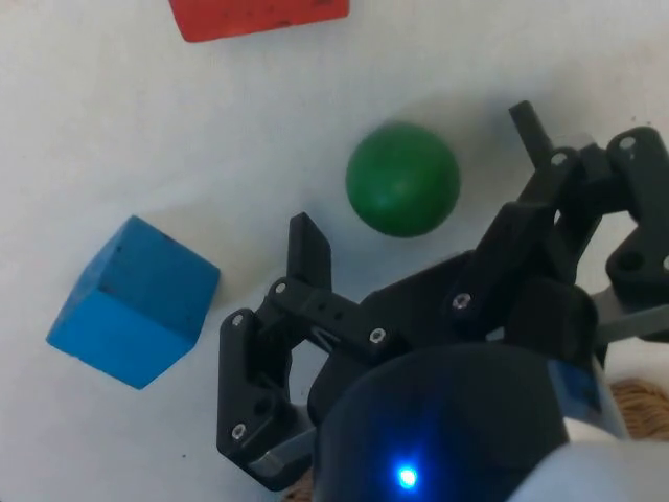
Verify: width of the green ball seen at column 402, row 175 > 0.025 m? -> Yes.
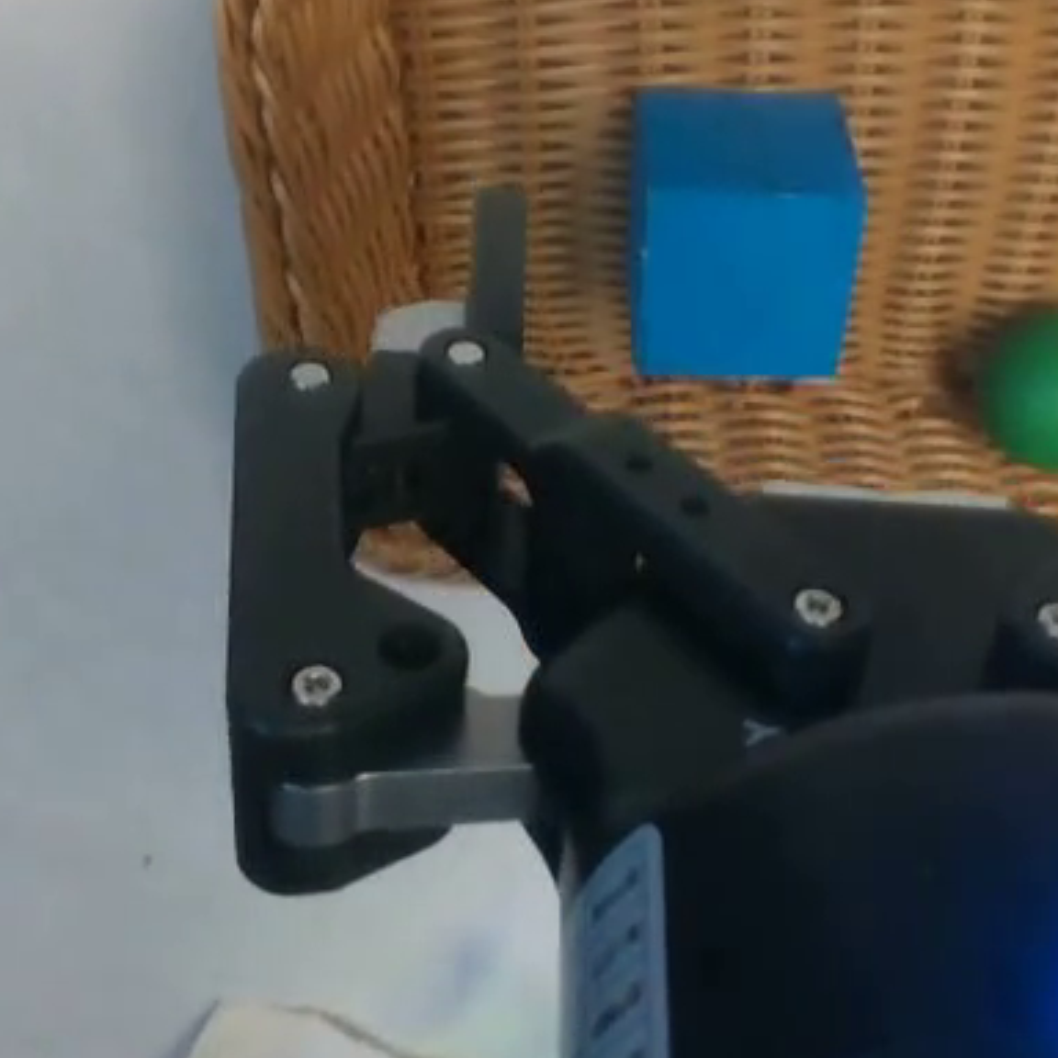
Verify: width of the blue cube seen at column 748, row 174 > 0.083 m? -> No.
